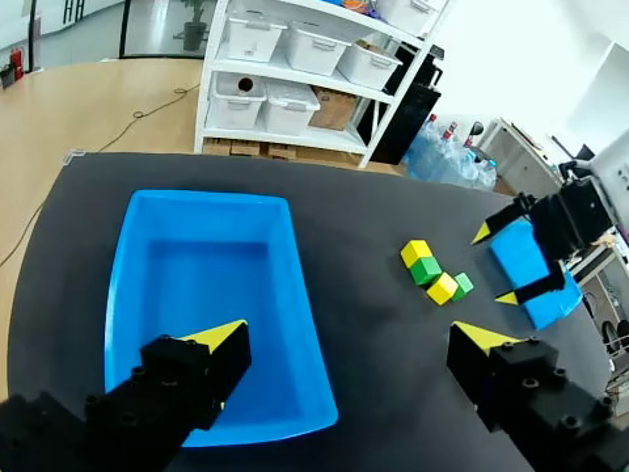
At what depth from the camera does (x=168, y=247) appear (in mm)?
292

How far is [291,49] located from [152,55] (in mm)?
1944

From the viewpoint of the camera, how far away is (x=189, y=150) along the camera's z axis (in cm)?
144.9

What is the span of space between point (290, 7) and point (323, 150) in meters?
1.03

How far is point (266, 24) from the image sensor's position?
1.02m

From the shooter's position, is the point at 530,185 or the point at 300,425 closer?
the point at 300,425

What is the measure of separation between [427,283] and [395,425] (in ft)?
0.70

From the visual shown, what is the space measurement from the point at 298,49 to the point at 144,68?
182.3cm

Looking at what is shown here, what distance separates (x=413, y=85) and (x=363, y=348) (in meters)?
1.75

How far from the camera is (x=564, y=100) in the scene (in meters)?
1.95

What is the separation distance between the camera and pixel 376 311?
33.0 cm

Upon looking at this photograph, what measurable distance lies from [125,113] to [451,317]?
6.971ft

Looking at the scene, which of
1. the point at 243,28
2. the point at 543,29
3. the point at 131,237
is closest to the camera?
the point at 131,237

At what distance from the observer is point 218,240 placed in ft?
1.04

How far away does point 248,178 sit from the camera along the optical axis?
0.41 m

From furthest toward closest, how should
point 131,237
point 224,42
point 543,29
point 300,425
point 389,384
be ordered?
1. point 543,29
2. point 224,42
3. point 389,384
4. point 131,237
5. point 300,425

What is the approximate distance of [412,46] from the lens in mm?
1374

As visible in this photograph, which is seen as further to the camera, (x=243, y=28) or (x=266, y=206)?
(x=243, y=28)

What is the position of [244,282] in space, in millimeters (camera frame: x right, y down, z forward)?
(-79, 52, 300)

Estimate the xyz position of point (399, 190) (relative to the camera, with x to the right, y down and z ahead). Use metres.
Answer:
(0.164, -0.089, 0.518)

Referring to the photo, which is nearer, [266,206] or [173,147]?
[266,206]

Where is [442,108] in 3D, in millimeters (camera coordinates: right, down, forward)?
(1072, -1100, 2000)

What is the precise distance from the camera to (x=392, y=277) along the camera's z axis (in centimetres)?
37.3
